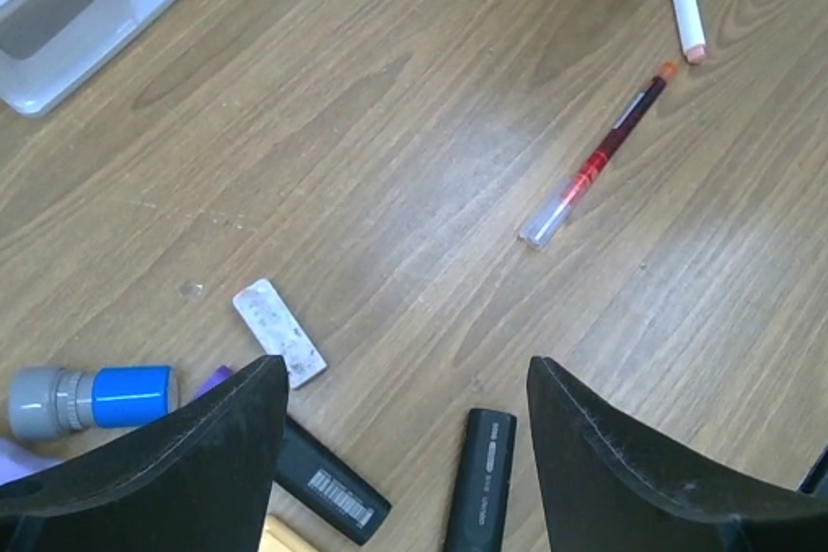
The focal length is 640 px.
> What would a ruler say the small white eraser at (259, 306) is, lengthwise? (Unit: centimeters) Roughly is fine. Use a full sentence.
Measured along its longest side, the small white eraser at (259, 306) is about 5cm.
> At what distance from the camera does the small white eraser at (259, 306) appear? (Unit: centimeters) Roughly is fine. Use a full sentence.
Along the camera's viewing axis, the small white eraser at (259, 306) is 31cm out.
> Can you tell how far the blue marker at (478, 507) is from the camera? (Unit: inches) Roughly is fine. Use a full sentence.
Along the camera's viewing axis, the blue marker at (478, 507) is 12in out.
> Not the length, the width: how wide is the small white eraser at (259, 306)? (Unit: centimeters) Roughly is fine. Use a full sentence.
Measured across, the small white eraser at (259, 306) comes to 2cm.
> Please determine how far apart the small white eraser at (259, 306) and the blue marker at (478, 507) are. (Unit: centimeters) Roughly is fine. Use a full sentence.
distance from the small white eraser at (259, 306) to the blue marker at (478, 507) is roughly 14cm
